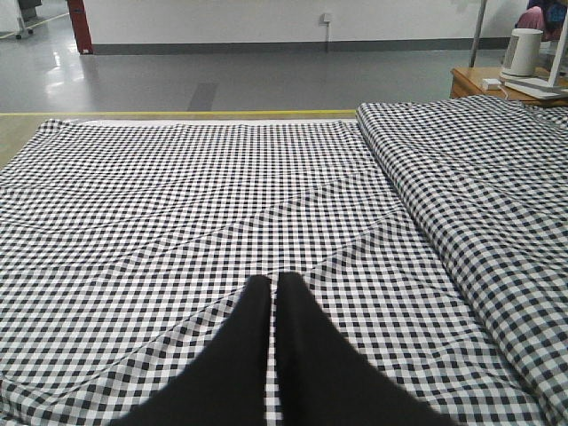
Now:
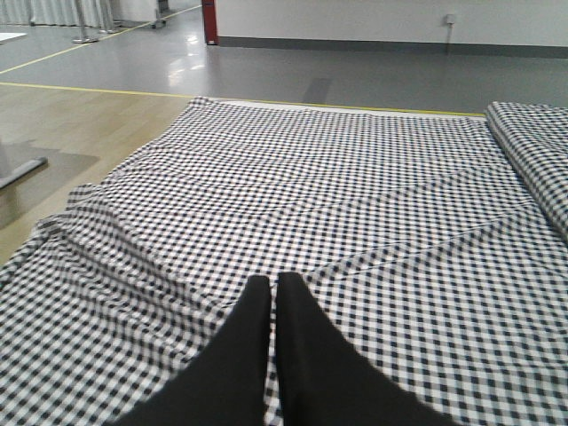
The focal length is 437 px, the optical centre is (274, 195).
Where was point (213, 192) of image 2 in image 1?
[59, 239]
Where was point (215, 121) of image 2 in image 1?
[69, 147]
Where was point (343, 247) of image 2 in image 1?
[210, 289]
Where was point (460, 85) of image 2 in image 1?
[341, 82]
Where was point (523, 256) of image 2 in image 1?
[395, 269]
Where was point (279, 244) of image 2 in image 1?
[135, 298]
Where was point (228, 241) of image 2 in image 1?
[71, 304]
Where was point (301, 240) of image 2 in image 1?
[162, 289]
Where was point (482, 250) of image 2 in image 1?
[355, 269]
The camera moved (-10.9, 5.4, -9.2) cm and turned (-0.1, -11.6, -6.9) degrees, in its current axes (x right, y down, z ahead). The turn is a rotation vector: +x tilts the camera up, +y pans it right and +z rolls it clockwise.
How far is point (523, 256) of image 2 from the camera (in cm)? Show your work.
Same point in image 1: (395, 269)
Lens distortion: small
Without the rotation = (395, 269) rotated by (0.1, 11.6, 6.9) degrees = (486, 295)
Parallax in y = 295 − 256 = 39 px
Pixels from centre = 295 − 195 = 100 px
Depth = (focal length × move down − pixels from centre × move ahead) / parallax = (437 × 5.4 − 100 × (-9.2)) / 39 = (2359.8 − (-920)) / 39 = 3279.8 / 39 = 84.1 cm
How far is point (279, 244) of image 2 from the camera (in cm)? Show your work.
Same point in image 1: (135, 298)
Lens distortion: small
Without the rotation = (135, 298) rotated by (0.1, 11.6, 6.9) degrees = (217, 281)
Parallax in x = 217 − 279 = -62 px
Pixels from centre = 217 − 274 = -57 px
Depth = (focal length × move right − pixels from centre × move ahead) / parallax = (437 × (-10.9) − (-57) × (-9.2)) / (-62) = (-4763.3 − 524.4) / (-62) = -5287.7 / (-62) = 85.3 cm
